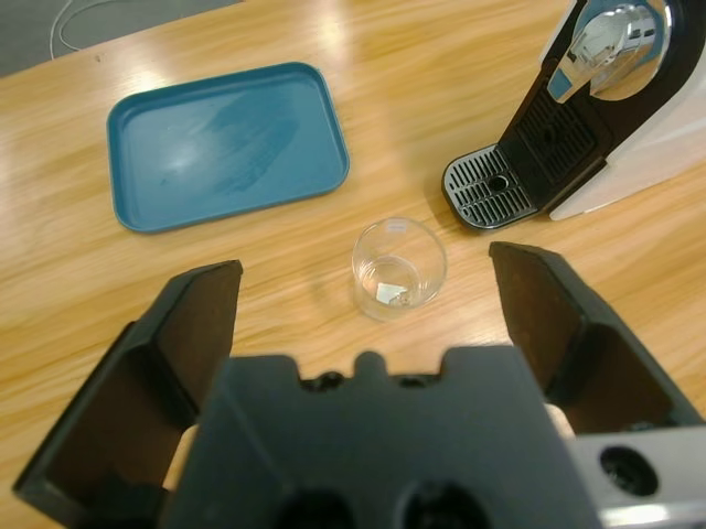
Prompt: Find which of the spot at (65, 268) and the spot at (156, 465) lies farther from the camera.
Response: The spot at (65, 268) is farther.

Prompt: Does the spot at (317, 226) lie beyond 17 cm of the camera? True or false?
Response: true

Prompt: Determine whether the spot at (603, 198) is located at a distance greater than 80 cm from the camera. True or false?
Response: false

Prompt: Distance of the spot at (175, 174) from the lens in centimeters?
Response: The spot at (175, 174) sits about 34.3 cm away.

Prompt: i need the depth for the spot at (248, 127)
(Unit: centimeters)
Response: About 36.1 cm.

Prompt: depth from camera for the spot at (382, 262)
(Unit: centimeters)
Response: It's roughly 31.9 cm from the lens.

